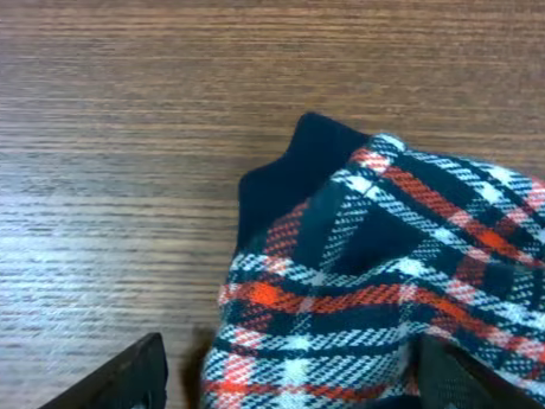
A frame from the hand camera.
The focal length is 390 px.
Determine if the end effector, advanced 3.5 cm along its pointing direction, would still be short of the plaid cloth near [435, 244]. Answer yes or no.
no
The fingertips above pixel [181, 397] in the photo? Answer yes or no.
yes
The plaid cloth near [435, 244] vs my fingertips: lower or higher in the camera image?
higher
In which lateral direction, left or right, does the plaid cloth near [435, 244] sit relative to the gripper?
right
